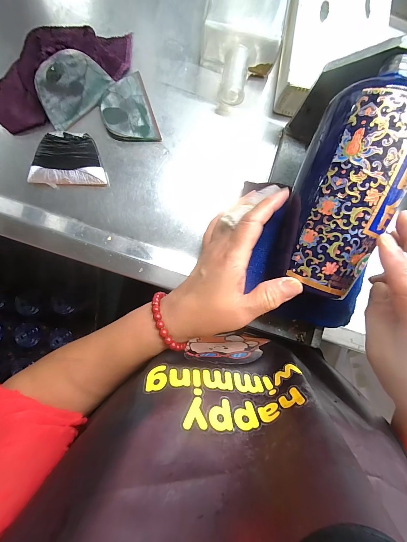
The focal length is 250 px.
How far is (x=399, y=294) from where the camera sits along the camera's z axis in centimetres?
17.2

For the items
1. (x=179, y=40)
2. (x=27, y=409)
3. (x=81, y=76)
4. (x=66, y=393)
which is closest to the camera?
(x=27, y=409)

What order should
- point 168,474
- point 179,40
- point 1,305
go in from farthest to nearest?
1. point 1,305
2. point 179,40
3. point 168,474

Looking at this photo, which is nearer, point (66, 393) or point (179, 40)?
point (66, 393)

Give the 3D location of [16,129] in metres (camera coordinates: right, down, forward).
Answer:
(-0.219, -0.167, 0.291)

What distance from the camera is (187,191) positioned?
1.010 feet

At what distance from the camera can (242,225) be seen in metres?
0.21

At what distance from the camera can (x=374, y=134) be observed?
0.17 m

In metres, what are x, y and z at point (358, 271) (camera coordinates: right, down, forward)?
(0.129, 0.001, 0.207)

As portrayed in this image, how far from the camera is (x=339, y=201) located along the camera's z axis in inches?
7.33

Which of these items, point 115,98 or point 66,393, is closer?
point 66,393

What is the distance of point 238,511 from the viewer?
130 millimetres

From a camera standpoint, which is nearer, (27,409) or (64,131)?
(27,409)

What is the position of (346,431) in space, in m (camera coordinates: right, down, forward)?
(0.114, 0.127, 0.197)

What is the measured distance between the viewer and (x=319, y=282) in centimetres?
20.3

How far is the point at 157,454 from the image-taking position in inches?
5.98

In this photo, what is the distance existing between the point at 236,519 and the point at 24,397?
0.693 ft

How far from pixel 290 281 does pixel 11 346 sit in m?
0.87

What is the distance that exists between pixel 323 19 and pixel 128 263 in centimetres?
34.4

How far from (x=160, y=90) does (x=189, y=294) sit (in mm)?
258

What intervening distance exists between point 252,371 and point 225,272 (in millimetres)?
95

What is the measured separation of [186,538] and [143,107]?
1.241ft

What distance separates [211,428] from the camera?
6.78 inches
